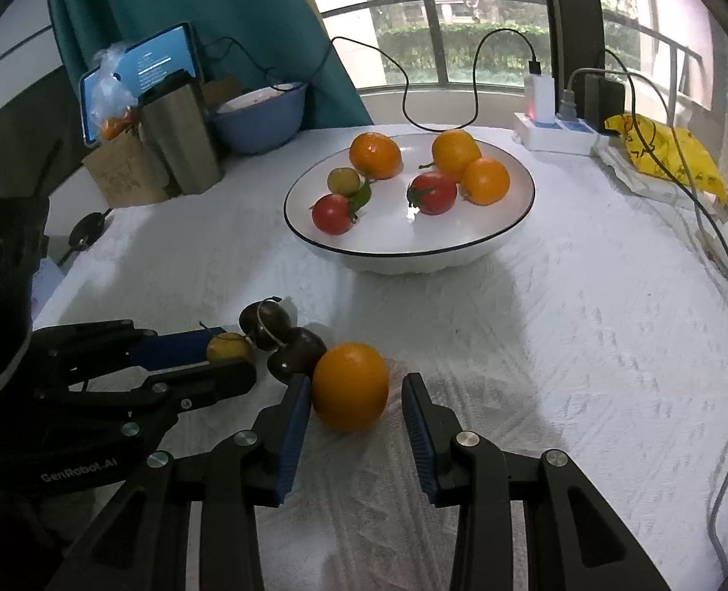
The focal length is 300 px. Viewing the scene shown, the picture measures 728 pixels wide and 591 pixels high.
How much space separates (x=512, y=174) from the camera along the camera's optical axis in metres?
0.188

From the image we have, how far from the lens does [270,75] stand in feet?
1.324

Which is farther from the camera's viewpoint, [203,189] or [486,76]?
[486,76]

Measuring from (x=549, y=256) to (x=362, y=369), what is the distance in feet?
0.449

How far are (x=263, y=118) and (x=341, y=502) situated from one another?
411 mm

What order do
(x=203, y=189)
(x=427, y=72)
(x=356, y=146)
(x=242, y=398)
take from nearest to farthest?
(x=242, y=398) < (x=356, y=146) < (x=203, y=189) < (x=427, y=72)

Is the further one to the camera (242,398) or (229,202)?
(229,202)

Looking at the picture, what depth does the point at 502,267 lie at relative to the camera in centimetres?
16.5

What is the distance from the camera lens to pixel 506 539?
0.041m

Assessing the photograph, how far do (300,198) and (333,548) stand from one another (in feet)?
0.727

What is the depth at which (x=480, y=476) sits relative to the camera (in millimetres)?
61

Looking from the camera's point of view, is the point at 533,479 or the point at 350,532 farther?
the point at 350,532

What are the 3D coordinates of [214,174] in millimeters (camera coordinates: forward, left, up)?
(347, 197, 163)

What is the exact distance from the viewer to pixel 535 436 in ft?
0.331

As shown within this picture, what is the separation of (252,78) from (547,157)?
51.0 centimetres

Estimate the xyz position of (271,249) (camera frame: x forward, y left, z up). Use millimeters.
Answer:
(222, 70, 35)

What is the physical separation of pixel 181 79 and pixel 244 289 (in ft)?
0.940

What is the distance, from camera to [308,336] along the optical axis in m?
0.137

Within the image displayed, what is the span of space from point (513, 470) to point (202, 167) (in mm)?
420

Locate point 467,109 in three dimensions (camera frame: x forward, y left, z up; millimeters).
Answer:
(1418, -595, 1059)

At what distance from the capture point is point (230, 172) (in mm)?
371

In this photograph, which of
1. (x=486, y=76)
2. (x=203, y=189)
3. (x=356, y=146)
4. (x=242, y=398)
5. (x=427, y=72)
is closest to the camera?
(x=242, y=398)

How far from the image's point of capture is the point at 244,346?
0.484 feet
